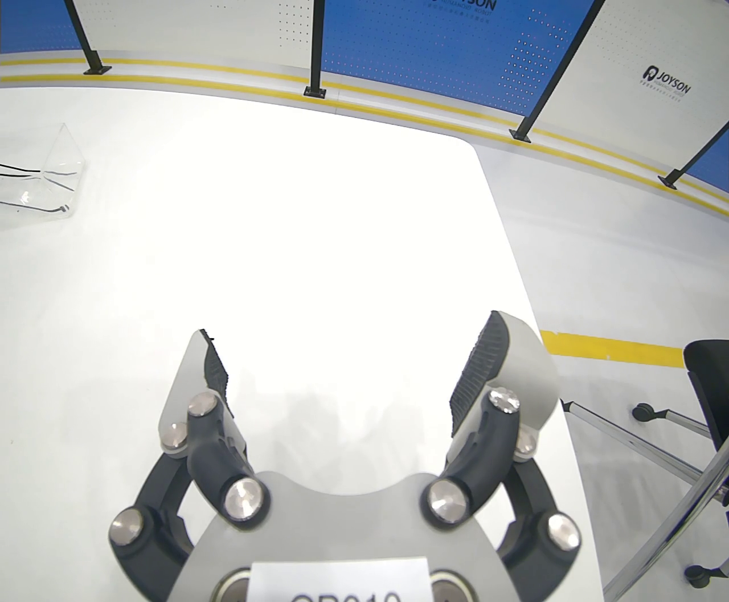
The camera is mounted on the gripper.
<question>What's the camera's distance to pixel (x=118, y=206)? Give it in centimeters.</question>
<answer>26.3 centimeters</answer>
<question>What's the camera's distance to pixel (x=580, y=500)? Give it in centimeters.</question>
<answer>17.2 centimeters</answer>
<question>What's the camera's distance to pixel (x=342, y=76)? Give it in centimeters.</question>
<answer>147.6 centimeters</answer>
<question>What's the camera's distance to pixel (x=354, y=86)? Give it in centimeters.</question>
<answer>153.7 centimeters</answer>
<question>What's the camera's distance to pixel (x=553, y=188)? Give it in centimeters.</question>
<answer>163.4 centimeters</answer>
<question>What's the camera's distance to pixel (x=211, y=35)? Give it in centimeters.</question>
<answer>118.0 centimeters</answer>
